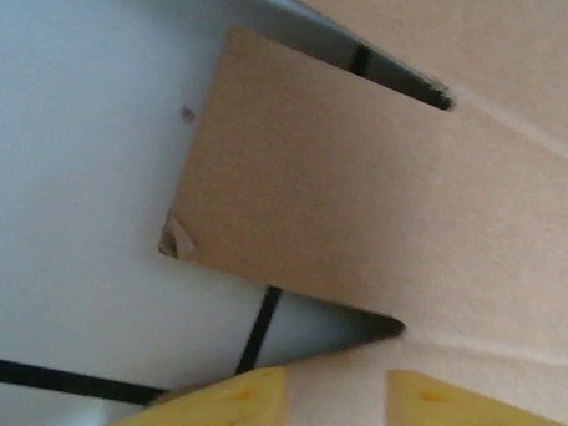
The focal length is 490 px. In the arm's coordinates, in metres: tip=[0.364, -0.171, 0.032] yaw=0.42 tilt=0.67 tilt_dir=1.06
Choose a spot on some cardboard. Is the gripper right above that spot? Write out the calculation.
Cardboard: at (530, 223)
Spot straight below the gripper: (278, 353)
Gap right in the picture ≈ 0.085 m
Gap up in the picture ≈ 0.026 m
Picture right, in the arm's axes = (cos(yaw), sin(yaw)) = (cos(0.42), sin(0.42)) = (0.913, 0.408)
Picture up, in the arm's axes = (-sin(yaw), cos(yaw)) = (-0.408, 0.913)
Move = gap right × picture right + gap up × picture up = 0.085 × (0.913, 0.408) + 0.026 × (-0.408, 0.913) = (0.067, 0.058) m
Goal = tip + move = (0.364, -0.171) + (0.067, 0.058) = (0.431, -0.113) m
Distance to move = √(0.067² + 0.058²) = 0.089 m
Lined up (within 0.02 m)? 0.089 ≥ 0.02, so no
